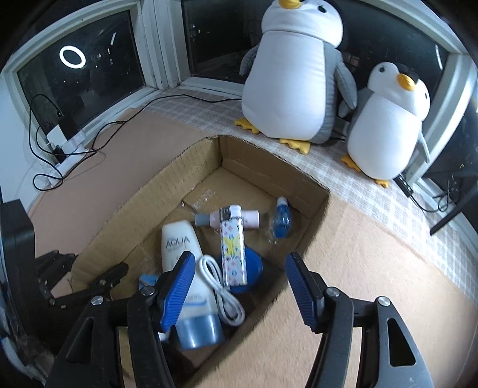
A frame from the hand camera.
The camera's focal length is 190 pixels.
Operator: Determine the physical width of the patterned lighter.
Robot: 23 mm
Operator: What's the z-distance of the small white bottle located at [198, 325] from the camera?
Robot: 134 mm
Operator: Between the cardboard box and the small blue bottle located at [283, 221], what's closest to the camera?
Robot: The small blue bottle
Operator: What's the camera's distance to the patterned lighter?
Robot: 175 mm
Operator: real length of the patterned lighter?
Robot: 81 mm
